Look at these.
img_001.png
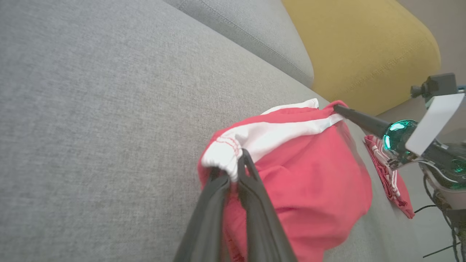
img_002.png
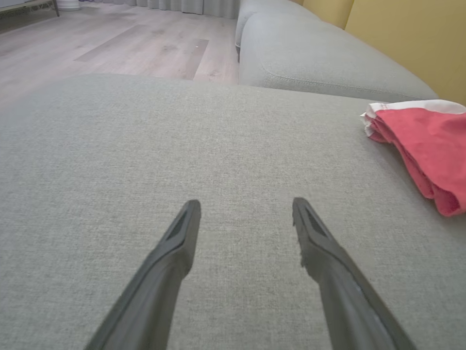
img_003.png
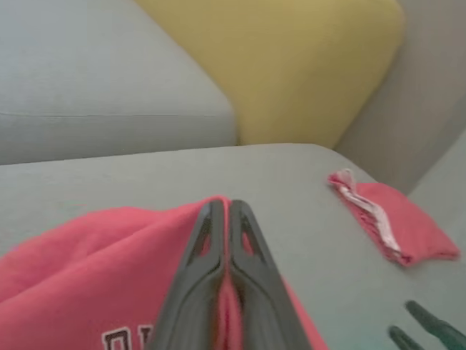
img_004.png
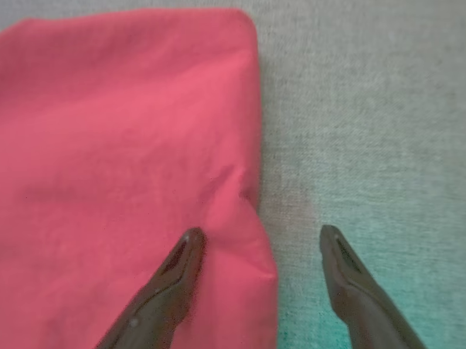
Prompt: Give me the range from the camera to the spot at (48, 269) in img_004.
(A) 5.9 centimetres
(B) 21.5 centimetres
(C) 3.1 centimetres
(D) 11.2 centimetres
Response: (D)

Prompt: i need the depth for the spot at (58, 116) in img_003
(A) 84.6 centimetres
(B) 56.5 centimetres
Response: (B)

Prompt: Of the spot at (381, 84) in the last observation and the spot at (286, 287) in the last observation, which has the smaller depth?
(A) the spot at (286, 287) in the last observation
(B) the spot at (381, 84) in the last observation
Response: (A)

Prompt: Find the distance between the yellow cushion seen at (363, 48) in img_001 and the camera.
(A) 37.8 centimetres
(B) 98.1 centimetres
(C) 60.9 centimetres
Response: (C)

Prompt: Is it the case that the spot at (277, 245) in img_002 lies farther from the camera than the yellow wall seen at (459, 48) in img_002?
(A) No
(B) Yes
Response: (A)

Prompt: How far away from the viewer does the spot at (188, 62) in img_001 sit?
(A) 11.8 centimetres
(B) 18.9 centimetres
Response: (B)

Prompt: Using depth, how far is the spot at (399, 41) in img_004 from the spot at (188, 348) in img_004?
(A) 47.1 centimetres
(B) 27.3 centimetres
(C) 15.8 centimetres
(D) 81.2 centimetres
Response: (C)

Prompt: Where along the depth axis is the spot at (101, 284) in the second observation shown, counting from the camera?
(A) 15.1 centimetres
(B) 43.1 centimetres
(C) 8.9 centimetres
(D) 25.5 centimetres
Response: (A)

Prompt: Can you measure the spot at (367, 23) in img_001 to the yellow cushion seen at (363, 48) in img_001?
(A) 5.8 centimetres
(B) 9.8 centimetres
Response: (B)

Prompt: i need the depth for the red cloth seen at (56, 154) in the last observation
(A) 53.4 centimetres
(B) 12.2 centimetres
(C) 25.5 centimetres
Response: (B)

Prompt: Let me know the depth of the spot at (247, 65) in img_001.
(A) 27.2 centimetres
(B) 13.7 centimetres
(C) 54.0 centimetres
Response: (A)

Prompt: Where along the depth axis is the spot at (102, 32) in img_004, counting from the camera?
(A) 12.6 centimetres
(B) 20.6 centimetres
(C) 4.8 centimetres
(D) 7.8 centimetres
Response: (A)

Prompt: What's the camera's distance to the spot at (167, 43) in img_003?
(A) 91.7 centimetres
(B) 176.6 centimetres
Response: (A)

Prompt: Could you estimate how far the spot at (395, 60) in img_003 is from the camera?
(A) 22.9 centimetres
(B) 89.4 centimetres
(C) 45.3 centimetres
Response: (B)

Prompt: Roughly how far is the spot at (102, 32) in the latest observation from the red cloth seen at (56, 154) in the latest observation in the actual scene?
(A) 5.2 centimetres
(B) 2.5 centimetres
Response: (A)

